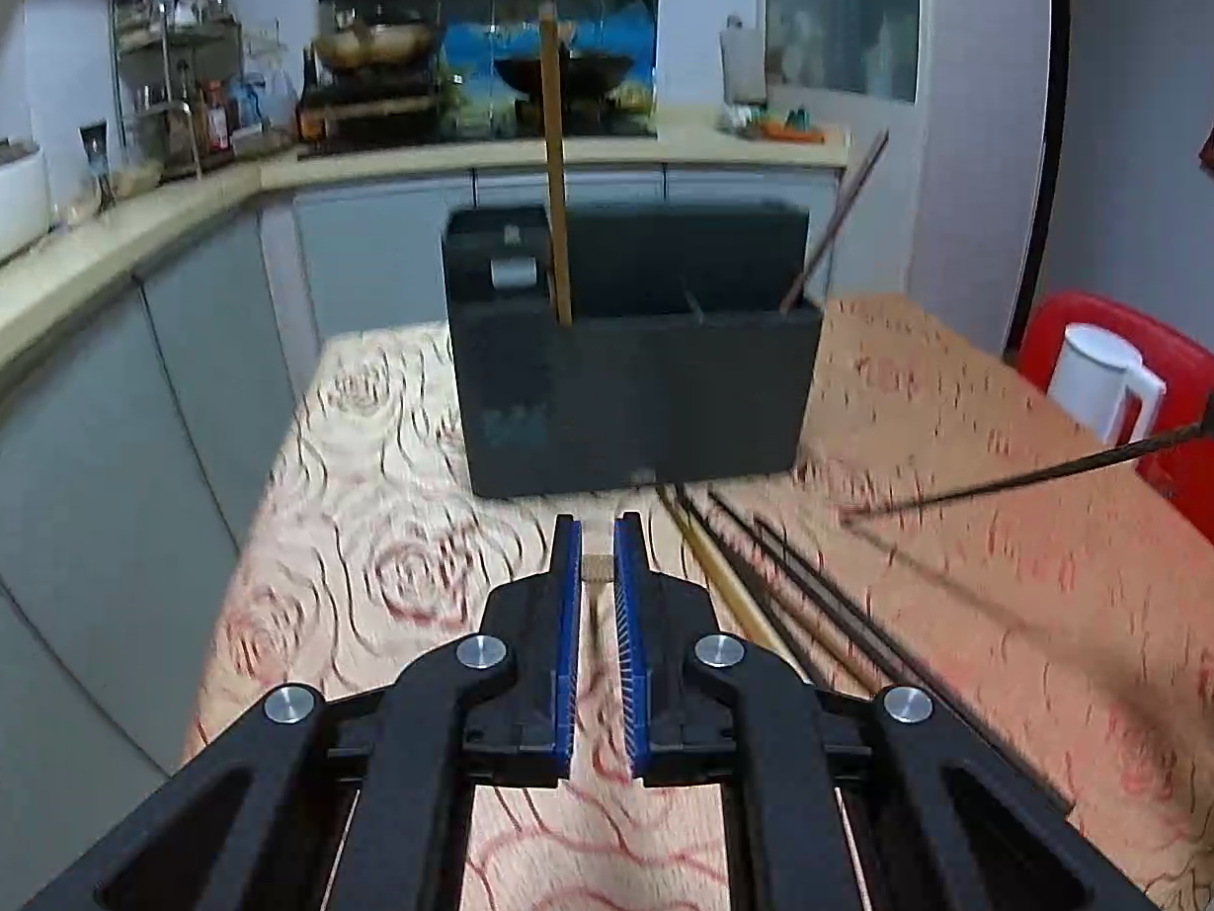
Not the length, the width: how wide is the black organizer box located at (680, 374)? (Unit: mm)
203 millimeters.
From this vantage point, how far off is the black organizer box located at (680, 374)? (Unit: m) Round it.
0.33 meters.
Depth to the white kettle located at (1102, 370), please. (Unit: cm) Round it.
59 centimeters.
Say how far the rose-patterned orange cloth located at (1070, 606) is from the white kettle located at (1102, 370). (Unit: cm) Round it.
54 centimeters.
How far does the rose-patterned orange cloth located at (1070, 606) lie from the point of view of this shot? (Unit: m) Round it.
0.25 meters.
